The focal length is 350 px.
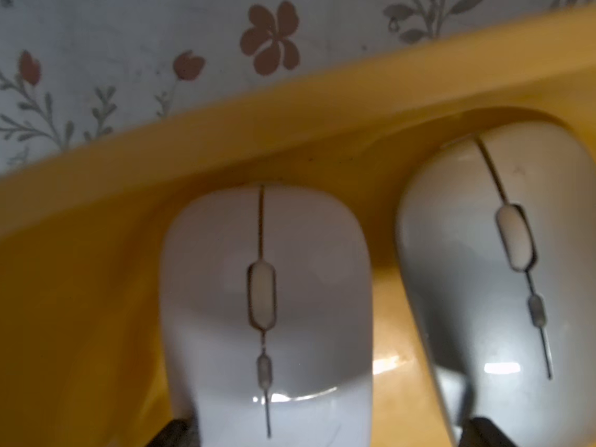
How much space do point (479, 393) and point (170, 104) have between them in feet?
0.36

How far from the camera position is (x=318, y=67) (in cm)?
9.6

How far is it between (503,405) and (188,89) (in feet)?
0.38

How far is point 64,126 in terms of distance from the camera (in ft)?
0.34

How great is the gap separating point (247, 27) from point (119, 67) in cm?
3.5

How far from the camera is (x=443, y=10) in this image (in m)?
0.09

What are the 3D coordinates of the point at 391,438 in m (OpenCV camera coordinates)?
(0.033, 0.069, 0.117)

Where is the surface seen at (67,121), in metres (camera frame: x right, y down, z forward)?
(-0.063, -0.026, 0.103)

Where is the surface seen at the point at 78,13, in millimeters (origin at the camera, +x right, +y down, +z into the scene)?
(-55, -49, 96)

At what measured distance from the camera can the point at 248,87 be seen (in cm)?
9.8

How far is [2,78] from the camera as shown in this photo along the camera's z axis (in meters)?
0.10

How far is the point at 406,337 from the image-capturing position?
106 millimetres

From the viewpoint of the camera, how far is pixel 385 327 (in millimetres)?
106

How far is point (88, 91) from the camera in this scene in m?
0.10

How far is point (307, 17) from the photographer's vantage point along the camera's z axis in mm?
93

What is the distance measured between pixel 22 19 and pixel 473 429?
0.15 m

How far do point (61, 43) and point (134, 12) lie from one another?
0.068 feet
